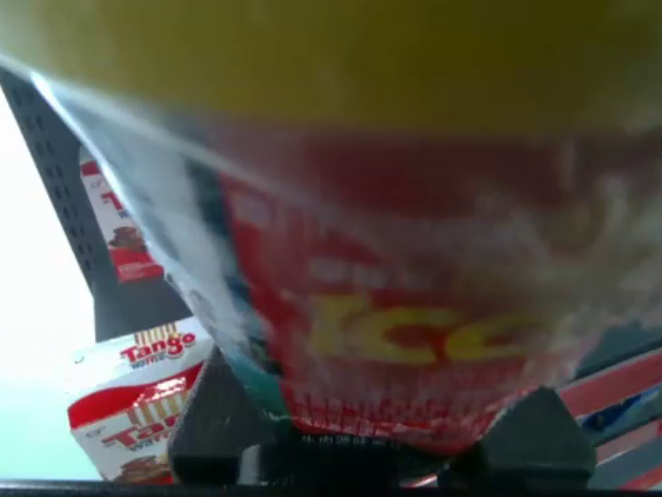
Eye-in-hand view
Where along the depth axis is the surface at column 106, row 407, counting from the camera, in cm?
22.6 centimetres
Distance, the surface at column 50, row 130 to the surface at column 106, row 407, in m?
0.261 metres
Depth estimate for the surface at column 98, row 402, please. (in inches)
8.9 inches
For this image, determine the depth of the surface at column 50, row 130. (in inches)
14.6 inches
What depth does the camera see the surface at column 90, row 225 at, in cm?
42.6 centimetres
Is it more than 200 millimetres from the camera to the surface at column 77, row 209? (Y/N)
Y
